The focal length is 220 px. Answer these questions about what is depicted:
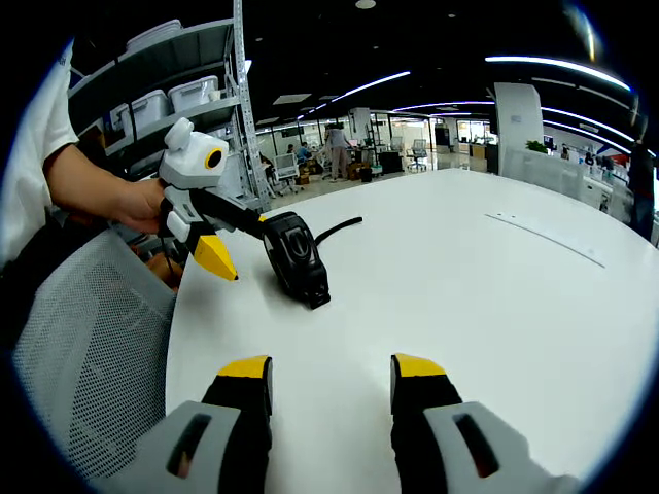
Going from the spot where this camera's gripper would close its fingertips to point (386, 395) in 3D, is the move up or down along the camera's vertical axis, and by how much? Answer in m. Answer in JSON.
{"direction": "down", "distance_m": 0.037}

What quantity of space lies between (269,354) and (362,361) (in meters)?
0.082

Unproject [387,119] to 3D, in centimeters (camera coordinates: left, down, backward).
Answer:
(-152.7, -374.5, -510.0)

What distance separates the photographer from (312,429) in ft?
0.358

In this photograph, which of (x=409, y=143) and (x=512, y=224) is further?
(x=409, y=143)

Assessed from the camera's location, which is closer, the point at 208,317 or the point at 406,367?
the point at 406,367

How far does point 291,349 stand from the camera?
176mm

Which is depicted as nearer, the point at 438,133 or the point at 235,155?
the point at 235,155

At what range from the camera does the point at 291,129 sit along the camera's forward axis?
17.059 ft

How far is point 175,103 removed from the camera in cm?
72.4

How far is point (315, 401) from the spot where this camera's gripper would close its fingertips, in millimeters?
46

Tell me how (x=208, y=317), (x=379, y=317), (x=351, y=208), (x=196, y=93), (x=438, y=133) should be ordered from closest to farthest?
(x=379, y=317)
(x=208, y=317)
(x=351, y=208)
(x=196, y=93)
(x=438, y=133)

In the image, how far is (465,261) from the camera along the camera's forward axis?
24.4cm

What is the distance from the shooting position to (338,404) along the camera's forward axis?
0.409 feet

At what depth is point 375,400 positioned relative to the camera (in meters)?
0.123

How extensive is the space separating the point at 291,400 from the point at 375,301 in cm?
12.7

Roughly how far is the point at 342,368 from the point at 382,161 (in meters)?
4.899

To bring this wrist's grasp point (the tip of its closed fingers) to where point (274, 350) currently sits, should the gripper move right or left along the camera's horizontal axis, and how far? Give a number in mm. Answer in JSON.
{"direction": "left", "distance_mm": 56}

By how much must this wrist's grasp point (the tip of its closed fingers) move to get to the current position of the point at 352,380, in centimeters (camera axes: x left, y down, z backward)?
(-1.1, 3.2, -1.6)

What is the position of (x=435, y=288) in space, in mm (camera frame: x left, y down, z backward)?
(-110, 37, -214)

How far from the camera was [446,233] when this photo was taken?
1.053 ft

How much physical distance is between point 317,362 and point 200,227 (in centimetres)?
15.9

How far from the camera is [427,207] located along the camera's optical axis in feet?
1.444

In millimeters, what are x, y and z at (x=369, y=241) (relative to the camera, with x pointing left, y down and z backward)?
(-57, -20, -336)

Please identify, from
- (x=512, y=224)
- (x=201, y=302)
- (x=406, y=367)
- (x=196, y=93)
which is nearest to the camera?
(x=406, y=367)

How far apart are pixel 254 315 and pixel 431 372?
194mm

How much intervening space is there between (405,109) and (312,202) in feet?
20.537
